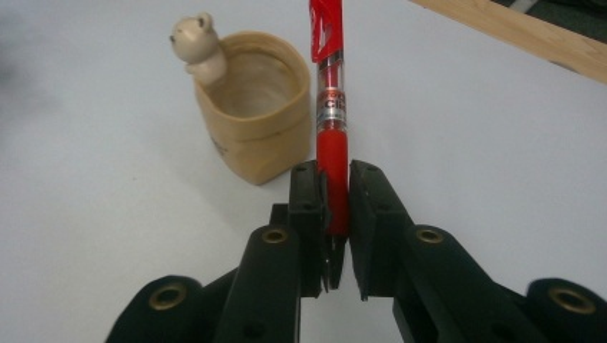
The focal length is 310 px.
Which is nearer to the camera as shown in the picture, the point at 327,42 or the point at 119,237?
the point at 327,42

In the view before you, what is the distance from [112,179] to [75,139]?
58 mm

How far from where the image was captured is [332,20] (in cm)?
11.5

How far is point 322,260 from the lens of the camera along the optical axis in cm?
8.2

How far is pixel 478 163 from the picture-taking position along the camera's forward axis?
0.801 ft

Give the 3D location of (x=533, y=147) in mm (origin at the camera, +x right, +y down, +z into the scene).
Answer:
(188, -19, 252)

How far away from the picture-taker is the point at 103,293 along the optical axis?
0.647ft

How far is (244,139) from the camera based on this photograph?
182 mm

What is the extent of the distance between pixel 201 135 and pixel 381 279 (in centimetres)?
21.9

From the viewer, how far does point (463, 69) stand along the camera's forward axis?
0.299 meters

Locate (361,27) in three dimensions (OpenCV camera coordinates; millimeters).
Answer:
(62, -153, 331)

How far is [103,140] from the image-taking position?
259 millimetres

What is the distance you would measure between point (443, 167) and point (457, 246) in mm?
193

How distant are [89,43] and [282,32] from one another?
202mm

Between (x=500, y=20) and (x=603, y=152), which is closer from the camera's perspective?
(x=603, y=152)

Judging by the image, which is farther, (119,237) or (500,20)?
(500,20)

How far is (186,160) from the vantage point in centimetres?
24.8

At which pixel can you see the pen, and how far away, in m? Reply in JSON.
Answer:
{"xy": [329, 107], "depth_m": 0.107}
